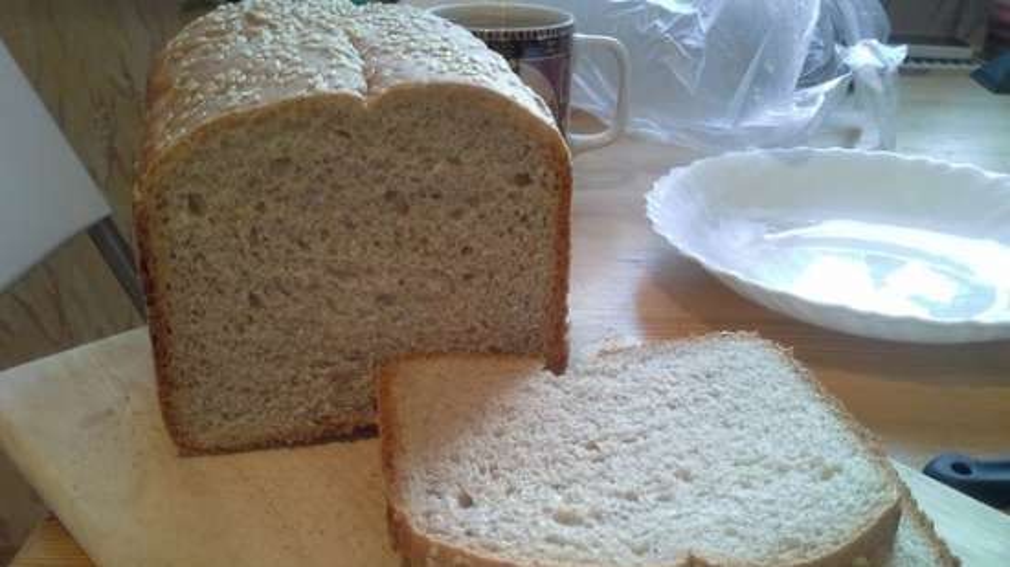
The segment joining the mug handle at (621,94) and the sliced bread loaf at (628,459) has a length of 22.5 cm.
The mug handle at (621,94) is at a depth of 59.5 cm.
distance from the spot at (237,129) to the spot at (461,468) is roughly 11.5 cm
